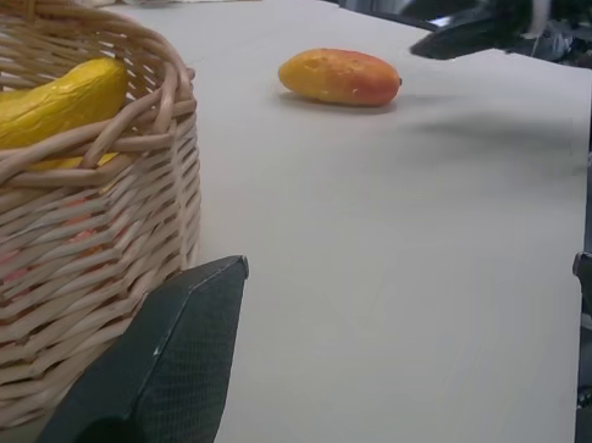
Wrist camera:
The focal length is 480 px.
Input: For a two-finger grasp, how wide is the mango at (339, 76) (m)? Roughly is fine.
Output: around 0.04 metres
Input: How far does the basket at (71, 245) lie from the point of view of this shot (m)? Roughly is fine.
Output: around 0.14 metres
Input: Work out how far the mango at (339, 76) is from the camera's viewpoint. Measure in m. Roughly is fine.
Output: around 0.41 metres
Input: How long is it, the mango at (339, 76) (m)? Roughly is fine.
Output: around 0.11 metres
